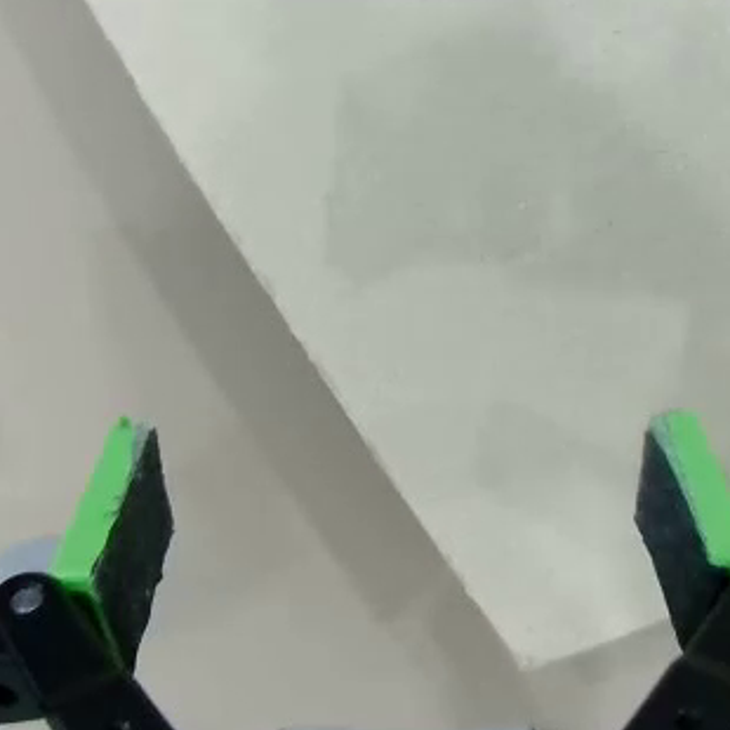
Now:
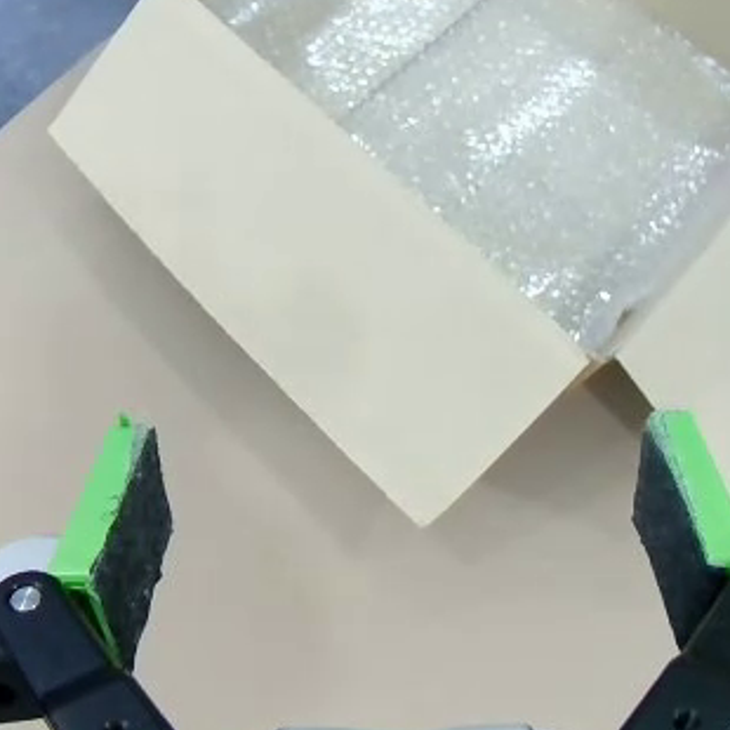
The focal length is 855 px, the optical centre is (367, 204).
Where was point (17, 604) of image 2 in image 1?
on the gripper
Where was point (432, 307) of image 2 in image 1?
[693, 202]
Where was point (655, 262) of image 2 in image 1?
out of view
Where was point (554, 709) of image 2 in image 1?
out of view
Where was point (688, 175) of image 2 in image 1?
out of view
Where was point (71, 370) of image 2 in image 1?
out of view
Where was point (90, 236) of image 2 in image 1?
out of view
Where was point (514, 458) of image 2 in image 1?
out of view
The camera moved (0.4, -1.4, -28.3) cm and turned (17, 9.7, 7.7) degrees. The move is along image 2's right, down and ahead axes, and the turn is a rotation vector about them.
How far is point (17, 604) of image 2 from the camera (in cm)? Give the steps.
Match in image 1: it moves with the camera, so can't triangulate
Estimated depth ≈ 9.1 cm
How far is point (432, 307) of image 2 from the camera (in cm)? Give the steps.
Match in image 1: (693, 202)
Lens distortion: too large to triangulate
Estimated depth ≈ 43.7 cm
